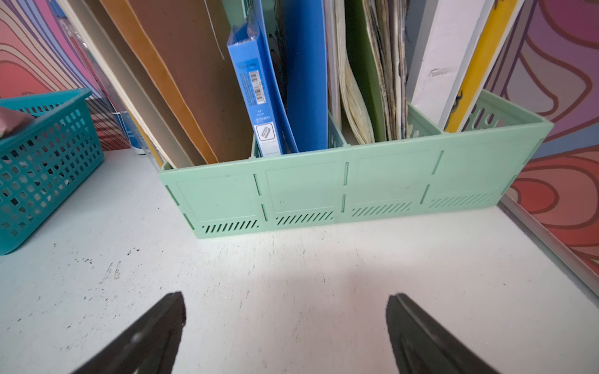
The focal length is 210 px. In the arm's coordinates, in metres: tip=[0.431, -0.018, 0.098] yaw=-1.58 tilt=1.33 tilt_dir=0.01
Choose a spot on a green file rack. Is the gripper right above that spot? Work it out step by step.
Green file rack: at (323, 191)
Going straight down, the gripper lands at: (301, 360)
Offset right in the image ≈ 0.027 m
Offset up in the image ≈ 0.111 m
Image right, in the arm's axes = (cos(yaw), sin(yaw)) = (cos(-1.58), sin(-1.58)) = (-0.009, -1.000)
Image up, in the arm's axes = (-sin(yaw), cos(yaw)) = (1.000, -0.009)
Move = offset right × image right + offset up × image up = 0.027 × (-0.009, -1.000) + 0.111 × (1.000, -0.009) = (0.111, -0.028) m
Goal = tip + move = (0.431, -0.018) + (0.111, -0.028) = (0.542, -0.046) m
Length of the move = √(0.111² + (-0.028)²) = 0.114 m
Lined up (within 0.02 m)? 0.114 ≥ 0.02, so no
